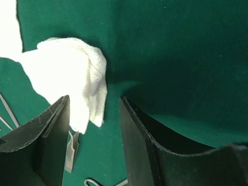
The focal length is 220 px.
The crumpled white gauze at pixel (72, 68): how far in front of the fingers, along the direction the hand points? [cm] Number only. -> 1.3
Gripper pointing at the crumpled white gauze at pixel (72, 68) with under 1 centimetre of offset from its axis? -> No
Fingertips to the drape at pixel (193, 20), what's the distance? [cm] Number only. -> 7.8
